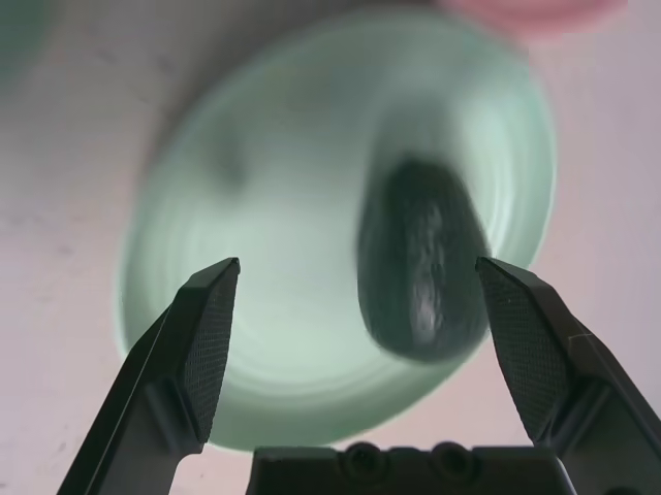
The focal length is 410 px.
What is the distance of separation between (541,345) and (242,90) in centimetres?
10.8

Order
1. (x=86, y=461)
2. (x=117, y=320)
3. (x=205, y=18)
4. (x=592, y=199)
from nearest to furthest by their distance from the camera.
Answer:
(x=86, y=461)
(x=205, y=18)
(x=117, y=320)
(x=592, y=199)

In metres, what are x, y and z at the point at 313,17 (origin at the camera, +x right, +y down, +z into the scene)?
(-0.003, -0.070, 0.122)

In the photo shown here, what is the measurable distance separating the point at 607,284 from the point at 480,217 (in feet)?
0.471

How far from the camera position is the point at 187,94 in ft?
0.398

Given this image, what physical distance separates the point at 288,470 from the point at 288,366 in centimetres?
13.1

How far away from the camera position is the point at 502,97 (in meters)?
0.154

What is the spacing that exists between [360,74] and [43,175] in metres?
0.102

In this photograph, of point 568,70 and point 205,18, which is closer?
point 205,18

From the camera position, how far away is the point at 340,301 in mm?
182

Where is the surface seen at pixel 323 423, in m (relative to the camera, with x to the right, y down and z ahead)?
(-0.001, 0.091, 0.209)

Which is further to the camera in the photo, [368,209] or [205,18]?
[368,209]

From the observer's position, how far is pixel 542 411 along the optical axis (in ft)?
0.284

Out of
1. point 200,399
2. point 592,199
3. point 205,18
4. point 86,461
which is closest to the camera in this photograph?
point 86,461

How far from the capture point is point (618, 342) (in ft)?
1.003

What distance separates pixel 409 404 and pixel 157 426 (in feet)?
0.564

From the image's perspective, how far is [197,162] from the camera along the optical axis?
13.1 centimetres

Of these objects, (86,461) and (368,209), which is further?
(368,209)

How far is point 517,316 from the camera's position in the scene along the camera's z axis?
100mm

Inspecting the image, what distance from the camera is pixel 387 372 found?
21.4 cm

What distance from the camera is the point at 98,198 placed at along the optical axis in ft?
0.414

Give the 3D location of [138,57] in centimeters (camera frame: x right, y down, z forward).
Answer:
(-5.2, -5.3, 11.2)

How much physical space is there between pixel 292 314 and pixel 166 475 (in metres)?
0.097
